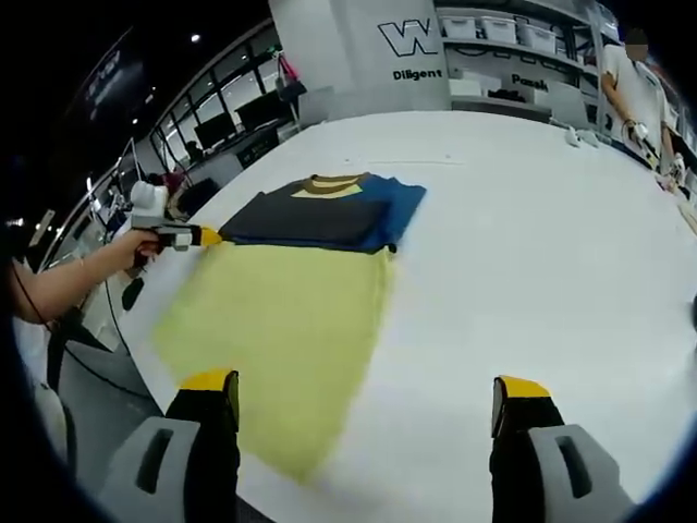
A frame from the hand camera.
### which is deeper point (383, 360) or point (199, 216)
point (199, 216)

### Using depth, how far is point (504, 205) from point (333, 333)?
around 0.282 m

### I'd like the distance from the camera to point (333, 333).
around 0.204 m

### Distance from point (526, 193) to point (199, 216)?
around 0.783 m

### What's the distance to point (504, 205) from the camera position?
around 0.270 m

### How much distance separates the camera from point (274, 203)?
around 0.409 m

